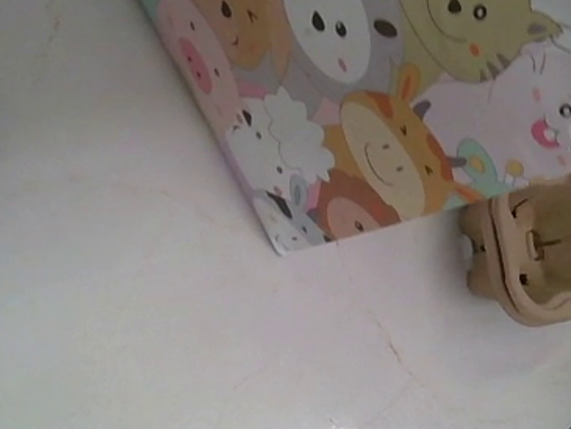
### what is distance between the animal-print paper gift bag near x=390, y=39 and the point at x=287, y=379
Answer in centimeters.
20.2 cm.

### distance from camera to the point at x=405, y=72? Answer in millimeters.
205 mm.

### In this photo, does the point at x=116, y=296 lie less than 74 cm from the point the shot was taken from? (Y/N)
Y.

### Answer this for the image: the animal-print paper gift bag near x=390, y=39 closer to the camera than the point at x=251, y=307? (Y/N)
Y.

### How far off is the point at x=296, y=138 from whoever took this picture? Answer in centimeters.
27.6 cm.

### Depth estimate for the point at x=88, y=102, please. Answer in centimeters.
31.9 cm.

